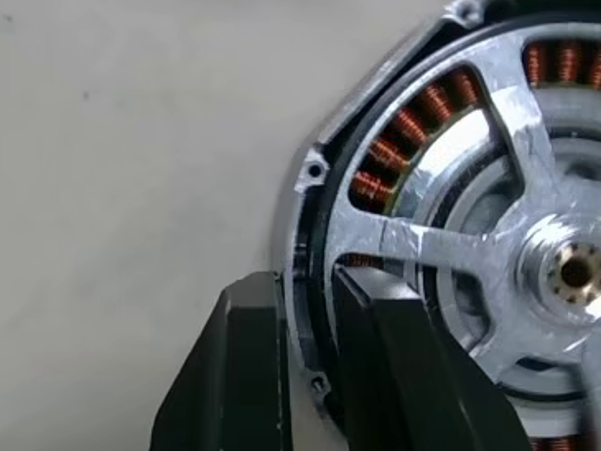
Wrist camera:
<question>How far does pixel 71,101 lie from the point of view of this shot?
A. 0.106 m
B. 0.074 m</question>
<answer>A.</answer>
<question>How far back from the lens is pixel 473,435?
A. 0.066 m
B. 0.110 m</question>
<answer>A.</answer>
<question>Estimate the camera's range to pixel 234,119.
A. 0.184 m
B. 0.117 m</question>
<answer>B.</answer>
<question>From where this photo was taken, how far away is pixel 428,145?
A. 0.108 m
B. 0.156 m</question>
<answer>A.</answer>
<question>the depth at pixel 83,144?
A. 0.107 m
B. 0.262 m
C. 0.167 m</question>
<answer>A.</answer>
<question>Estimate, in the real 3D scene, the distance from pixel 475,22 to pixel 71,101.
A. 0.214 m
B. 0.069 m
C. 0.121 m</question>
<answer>B.</answer>
